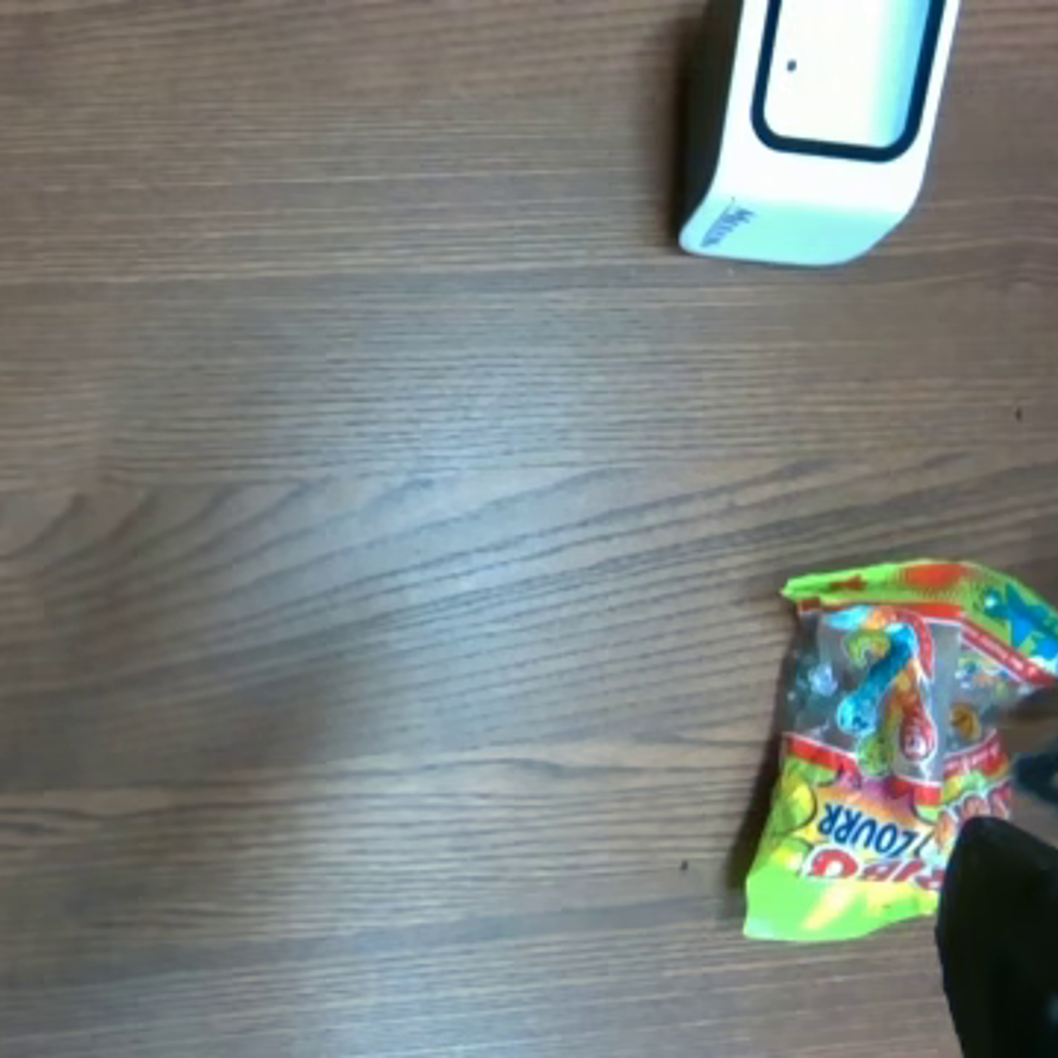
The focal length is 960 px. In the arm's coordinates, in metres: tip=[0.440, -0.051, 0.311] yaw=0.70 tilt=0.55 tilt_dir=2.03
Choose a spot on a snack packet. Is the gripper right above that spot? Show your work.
Snack packet: pixel (933, 645)
Where the gripper would land: (312, 669)
Offset right in the picture ≈ 0.264 m
Offset up in the picture ≈ 0.013 m
Picture right, in the arm's axes = (cos(yaw), sin(yaw)) = (cos(0.70), sin(0.70)) = (0.765, 0.644)
Picture up, in the arm's axes = (-sin(yaw), cos(yaw)) = (-0.644, 0.765)
Move = offset right × picture right + offset up × picture up = 0.264 × (0.765, 0.644) + 0.013 × (-0.644, 0.765) = (0.194, 0.180) m
Target = tip + move = (0.440, -0.051) + (0.194, 0.180) = (0.634, 0.129) m
Length of the move = √(0.194² + 0.180²) = 0.265 m
Lined up (within 0.02 m)? 0.265 ≥ 0.02, so no
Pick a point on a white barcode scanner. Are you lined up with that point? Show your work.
White barcode scanner: pixel (815, 77)
Where the gripper would land: (312, 669)
Offset right in the picture ≈ 0.190 m
Offset up in the picture ≈ 0.237 m
Picture right, in the arm's axes = (cos(yaw), sin(yaw)) = (cos(0.70), sin(0.70)) = (0.765, 0.644)
Picture up, in the arm's axes = (-sin(yaw), cos(yaw)) = (-0.644, 0.765)
Move = offset right × picture right + offset up × picture up = 0.190 × (0.765, 0.644) + 0.237 × (-0.644, 0.765) = (-0.007, 0.304) m
Target = tip + move = (0.440, -0.051) + (-0.007, 0.304) = (0.433, 0.253) m
Length of the move = √((-0.007)² + 0.304²) = 0.304 m
Lined up (within 0.02 m)? 0.304 ≥ 0.02, so no
